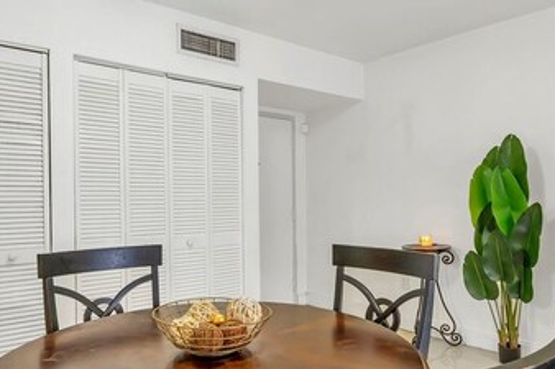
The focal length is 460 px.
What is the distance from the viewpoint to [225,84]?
3.52 meters

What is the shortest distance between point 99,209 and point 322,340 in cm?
201

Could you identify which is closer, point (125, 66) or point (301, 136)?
point (125, 66)

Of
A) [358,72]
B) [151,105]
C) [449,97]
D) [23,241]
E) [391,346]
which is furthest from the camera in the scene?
[358,72]

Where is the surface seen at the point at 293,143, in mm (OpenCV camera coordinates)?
(180, -442, 5061)

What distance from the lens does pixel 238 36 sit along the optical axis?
3580 mm

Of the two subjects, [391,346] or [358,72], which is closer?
[391,346]

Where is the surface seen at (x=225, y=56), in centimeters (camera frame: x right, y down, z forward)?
(-38, -94, 348)

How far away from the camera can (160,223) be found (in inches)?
124

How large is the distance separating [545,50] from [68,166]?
3.24 metres

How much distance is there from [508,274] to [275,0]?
232 centimetres

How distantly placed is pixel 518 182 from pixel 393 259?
1.61 metres

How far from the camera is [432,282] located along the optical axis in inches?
65.8

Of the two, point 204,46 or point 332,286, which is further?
point 332,286

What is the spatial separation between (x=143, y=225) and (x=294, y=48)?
195 cm

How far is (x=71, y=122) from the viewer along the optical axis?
2823 millimetres

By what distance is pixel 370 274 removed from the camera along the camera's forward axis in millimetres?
4526

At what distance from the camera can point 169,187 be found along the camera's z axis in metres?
3.21

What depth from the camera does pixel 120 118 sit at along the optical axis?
302 cm

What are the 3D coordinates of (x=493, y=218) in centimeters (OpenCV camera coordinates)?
(145, 23, 302)

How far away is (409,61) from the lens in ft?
13.3

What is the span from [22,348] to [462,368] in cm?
277

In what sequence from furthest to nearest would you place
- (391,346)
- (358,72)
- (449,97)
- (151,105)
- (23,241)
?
(358,72) → (449,97) → (151,105) → (23,241) → (391,346)
